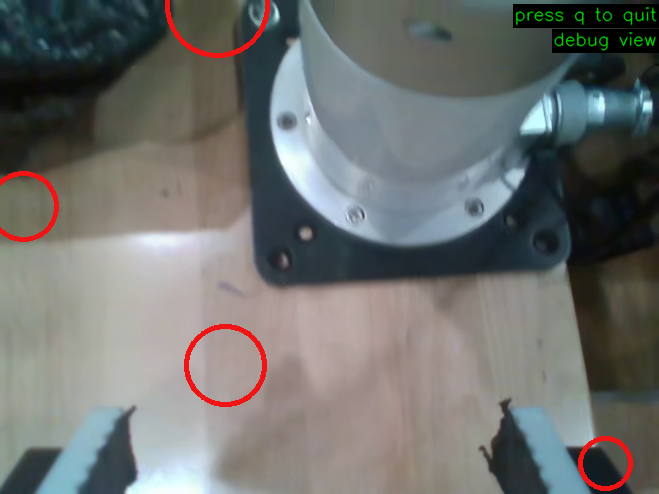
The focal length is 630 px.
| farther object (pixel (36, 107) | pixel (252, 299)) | Pixel (252, 299). |
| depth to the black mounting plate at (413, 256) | 29.4 cm. |
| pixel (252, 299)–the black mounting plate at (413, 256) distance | 7.7 cm. |
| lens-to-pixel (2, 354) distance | 27.8 cm. |
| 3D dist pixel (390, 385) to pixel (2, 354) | 17.2 cm. |
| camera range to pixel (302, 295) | 29.1 cm. |
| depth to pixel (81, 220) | 29.3 cm. |
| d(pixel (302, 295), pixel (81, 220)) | 10.9 cm. |
